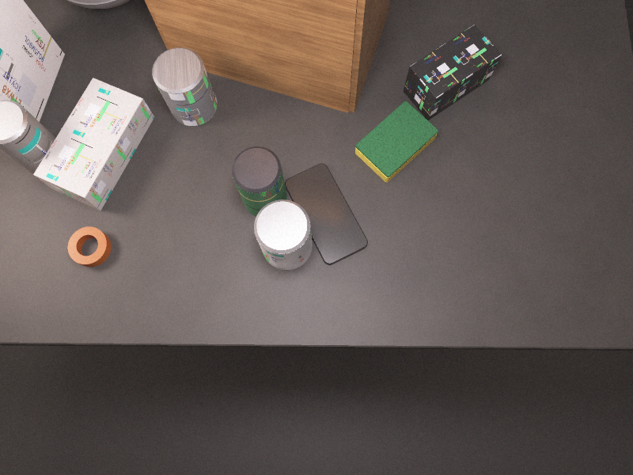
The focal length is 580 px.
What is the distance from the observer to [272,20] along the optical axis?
2.438ft

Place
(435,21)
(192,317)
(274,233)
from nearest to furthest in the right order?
(274,233) → (192,317) → (435,21)

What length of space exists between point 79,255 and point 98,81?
0.263m

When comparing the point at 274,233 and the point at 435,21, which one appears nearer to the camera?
the point at 274,233

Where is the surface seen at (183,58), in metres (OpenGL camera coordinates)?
(-0.188, 0.253, -0.819)

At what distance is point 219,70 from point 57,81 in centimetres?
26.8

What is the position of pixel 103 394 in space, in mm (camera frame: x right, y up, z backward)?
(-535, -394, -1448)

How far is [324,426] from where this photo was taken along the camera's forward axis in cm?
141.9

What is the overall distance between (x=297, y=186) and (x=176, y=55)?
0.255 meters

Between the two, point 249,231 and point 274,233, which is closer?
point 274,233

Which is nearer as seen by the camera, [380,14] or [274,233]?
[274,233]

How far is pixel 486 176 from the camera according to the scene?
2.893 ft

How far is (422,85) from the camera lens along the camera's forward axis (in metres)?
0.853

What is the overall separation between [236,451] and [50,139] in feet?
2.913

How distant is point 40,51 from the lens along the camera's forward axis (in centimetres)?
88.4

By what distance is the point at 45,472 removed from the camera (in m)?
1.402

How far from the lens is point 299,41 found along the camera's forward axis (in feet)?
2.519

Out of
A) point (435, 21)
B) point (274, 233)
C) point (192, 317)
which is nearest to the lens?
point (274, 233)

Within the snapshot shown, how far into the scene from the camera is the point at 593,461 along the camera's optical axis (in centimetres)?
138.7

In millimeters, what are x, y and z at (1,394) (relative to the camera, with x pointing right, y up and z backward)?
(-791, -395, -1452)

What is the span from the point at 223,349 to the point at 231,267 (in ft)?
2.215

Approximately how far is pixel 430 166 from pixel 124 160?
1.540ft

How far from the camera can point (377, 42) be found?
924 millimetres
